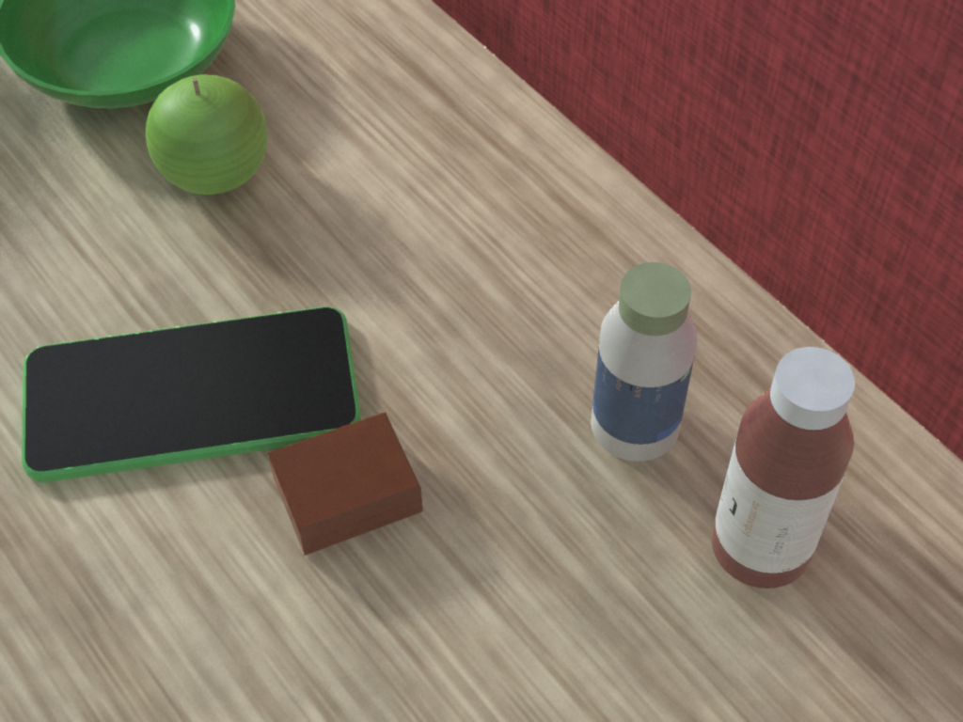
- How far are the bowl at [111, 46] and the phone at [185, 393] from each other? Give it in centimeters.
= 26.2
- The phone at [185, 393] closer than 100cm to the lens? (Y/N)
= Y.
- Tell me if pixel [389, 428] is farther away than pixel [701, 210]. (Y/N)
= N.
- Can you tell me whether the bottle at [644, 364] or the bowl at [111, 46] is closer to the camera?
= bottle
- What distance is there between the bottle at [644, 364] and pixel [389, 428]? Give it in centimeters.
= 12.5
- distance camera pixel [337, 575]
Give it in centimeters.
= 64.4
